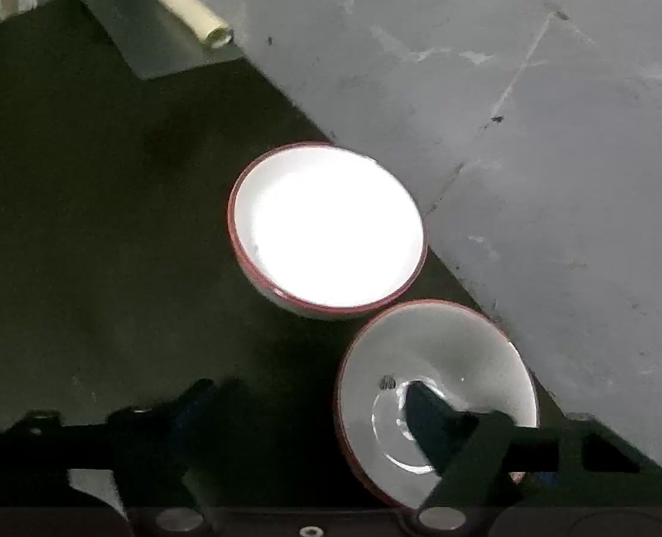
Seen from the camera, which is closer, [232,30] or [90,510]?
[90,510]

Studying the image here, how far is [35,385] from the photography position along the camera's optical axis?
160 mm

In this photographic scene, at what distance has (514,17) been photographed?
0.461ft

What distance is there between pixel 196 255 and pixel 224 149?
73 mm

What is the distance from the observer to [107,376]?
0.563ft

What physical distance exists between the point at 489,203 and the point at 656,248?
0.273ft

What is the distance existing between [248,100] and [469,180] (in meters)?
0.152

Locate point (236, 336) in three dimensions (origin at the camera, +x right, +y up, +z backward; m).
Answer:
(-0.042, -0.030, -0.194)

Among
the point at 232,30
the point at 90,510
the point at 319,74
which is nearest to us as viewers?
the point at 90,510

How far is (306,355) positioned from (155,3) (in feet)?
1.037

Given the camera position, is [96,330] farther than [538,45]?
Yes

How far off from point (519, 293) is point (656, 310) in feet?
0.242

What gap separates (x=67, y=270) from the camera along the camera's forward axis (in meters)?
0.190

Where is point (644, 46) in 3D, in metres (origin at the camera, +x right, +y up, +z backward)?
(0.104, 0.074, -0.106)

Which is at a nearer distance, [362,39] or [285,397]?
[285,397]

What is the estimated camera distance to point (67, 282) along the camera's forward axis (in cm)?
18.7

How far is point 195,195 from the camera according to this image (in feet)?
0.745

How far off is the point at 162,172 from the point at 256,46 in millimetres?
123

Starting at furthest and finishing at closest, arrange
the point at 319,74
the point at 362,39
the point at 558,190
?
the point at 319,74 > the point at 362,39 > the point at 558,190

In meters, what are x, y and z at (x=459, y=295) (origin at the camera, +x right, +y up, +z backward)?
(0.069, -0.014, -0.232)

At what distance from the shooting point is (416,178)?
0.231 metres

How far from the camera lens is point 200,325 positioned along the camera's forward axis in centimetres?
19.3

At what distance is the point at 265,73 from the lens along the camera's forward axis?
0.290 meters
